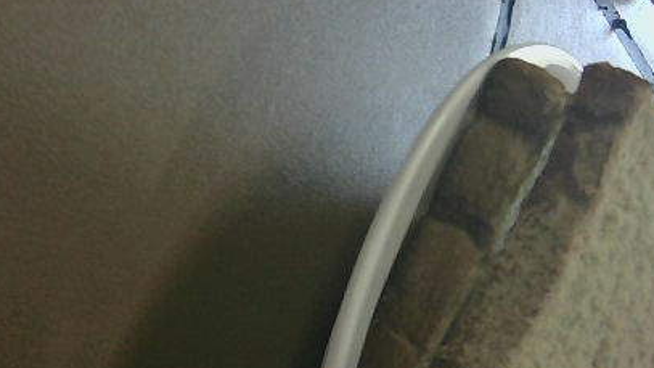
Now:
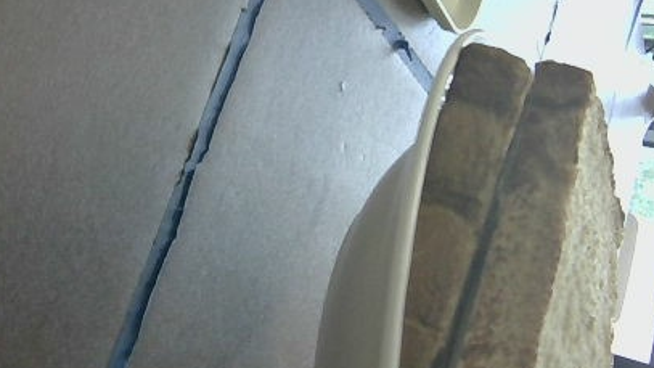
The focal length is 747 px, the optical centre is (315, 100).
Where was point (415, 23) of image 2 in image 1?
[628, 0]
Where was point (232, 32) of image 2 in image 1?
[496, 24]
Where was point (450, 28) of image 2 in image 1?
out of view
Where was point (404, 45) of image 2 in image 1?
[621, 24]
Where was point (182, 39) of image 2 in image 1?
[461, 34]
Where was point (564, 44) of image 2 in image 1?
out of view
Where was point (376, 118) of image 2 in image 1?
hidden
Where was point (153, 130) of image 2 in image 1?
hidden
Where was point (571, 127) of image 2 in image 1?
moved
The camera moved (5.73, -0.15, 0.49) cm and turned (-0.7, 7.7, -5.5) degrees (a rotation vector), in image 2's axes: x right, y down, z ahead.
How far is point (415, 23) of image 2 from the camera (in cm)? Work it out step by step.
Match in image 1: (628, 0)
Lens distortion: small
Corrected for the turn = (628, 0) rotated by (0.7, -7.7, 5.5) degrees = (524, 20)
Shift in x = 524 - 415 = 109 px
Pixels from centre = 524 - 315 = 209 px
Depth = (focal length * move right - pixels from centre * move ahead) / shift = (747 * 5.73 - 209 * 0.49) / 109 = (4280.31 - 102.41) / 109 = 4177.9 / 109 = 38.3 cm
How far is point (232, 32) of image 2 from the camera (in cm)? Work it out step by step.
Match in image 1: (496, 24)
Lens distortion: small
Corrected for the turn = (496, 24) rotated by (0.7, -7.7, 5.5) degrees = (399, 29)
Shift in x = 399 - 232 = 167 px
Pixels from centre = 399 - 315 = 84 px
Depth = (focal length * move right - pixels from centre * move ahead) / shift = (747 * 5.73 - 84 * 0.49) / 167 = (4280.31 - 41.16) / 167 = 4239.15 / 167 = 25.4 cm
